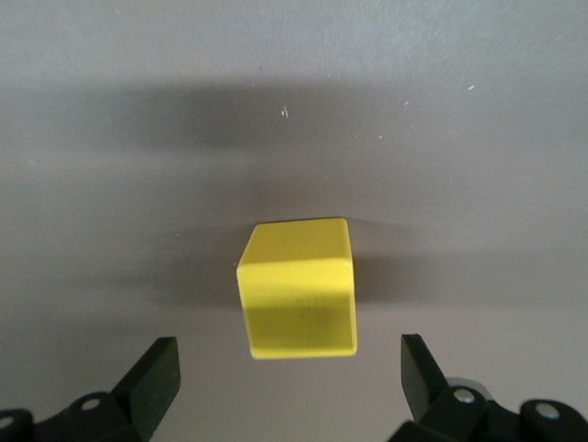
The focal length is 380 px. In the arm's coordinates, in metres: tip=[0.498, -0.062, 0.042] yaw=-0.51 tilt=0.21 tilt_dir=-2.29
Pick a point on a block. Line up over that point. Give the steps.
Block: at (294, 270)
Where the gripper would land: (292, 332)
Offset right in the picture ≈ 0.002 m
Offset up in the picture ≈ 0.031 m
Picture right, in the arm's axes = (cos(yaw), sin(yaw)) = (cos(-0.51), sin(-0.51)) = (0.873, -0.488)
Picture up, in the arm's axes = (-sin(yaw), cos(yaw)) = (0.488, 0.873)
Move = offset right × picture right + offset up × picture up = 0.002 × (0.873, -0.488) + 0.031 × (0.488, 0.873) = (0.017, 0.026) m
Target = tip + move = (0.498, -0.062) + (0.017, 0.026) = (0.515, -0.036) m
Distance to move = √(0.017² + 0.026²) = 0.031 m
Already lined up (within 0.02 m)? 0.031 ≥ 0.02, so no
